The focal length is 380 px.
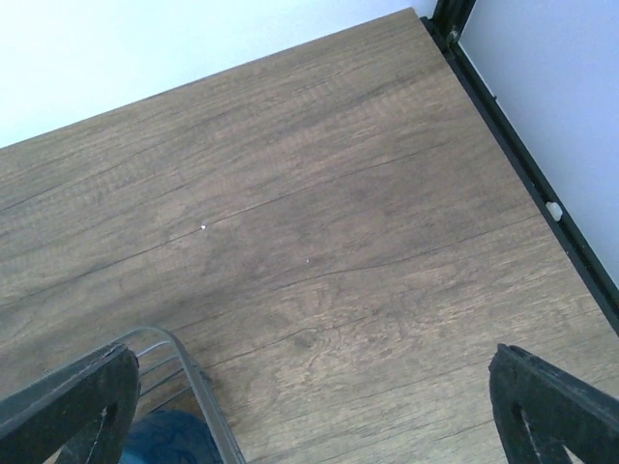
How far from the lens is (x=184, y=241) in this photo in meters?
0.35

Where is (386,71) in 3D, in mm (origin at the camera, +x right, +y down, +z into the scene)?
(85, -173, 404)

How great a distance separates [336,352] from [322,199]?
0.14 m

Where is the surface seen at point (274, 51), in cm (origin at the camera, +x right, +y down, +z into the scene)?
(-3.7, -20.0, 41.7)

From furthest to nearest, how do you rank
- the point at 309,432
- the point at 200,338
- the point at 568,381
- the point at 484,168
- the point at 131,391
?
the point at 484,168 → the point at 200,338 → the point at 309,432 → the point at 131,391 → the point at 568,381

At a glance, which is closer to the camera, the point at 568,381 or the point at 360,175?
the point at 568,381

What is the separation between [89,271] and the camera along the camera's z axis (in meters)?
0.35

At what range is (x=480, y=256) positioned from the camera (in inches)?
13.34

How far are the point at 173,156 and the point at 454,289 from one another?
30.0cm

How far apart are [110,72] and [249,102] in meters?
0.14

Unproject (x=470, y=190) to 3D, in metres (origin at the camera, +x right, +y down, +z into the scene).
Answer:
(0.155, -0.039, 0.358)

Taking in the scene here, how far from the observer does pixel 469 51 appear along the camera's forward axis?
453mm

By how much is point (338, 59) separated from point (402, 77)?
0.07 metres

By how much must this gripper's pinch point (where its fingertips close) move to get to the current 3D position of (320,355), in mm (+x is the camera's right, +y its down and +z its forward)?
(9, 70, 224)

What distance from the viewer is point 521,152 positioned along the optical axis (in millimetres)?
417

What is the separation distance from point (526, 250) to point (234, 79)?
1.116 feet

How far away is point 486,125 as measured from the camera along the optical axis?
37.8 cm

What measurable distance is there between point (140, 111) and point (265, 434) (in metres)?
0.34

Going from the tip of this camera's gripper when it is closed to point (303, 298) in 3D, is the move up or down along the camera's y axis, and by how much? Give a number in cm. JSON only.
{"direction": "down", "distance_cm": 2.4}

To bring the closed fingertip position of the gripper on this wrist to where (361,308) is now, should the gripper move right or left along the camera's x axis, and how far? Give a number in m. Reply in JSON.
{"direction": "right", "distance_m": 0.045}

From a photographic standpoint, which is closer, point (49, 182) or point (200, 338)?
point (200, 338)

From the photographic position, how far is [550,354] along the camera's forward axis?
0.31 metres

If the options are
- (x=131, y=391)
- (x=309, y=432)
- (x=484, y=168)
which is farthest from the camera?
(x=484, y=168)

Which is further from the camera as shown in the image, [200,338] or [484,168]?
[484,168]

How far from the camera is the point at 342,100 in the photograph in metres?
0.40

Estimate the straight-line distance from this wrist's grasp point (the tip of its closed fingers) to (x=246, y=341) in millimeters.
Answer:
244

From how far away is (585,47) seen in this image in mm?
313
